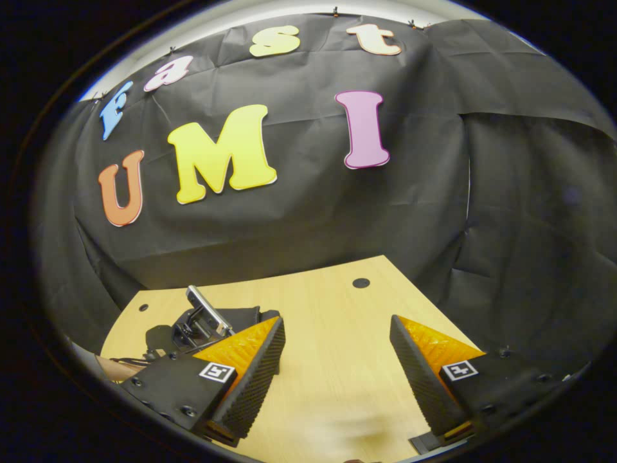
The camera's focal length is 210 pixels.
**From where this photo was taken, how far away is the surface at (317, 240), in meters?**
~0.66 meters

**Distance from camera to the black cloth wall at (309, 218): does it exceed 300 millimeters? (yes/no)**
Yes

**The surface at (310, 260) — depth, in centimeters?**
~68 centimeters

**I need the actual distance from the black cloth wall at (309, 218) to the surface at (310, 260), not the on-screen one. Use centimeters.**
~16 centimeters

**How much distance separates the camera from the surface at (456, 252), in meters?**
~0.64 meters

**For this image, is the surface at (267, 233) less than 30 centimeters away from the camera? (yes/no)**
No

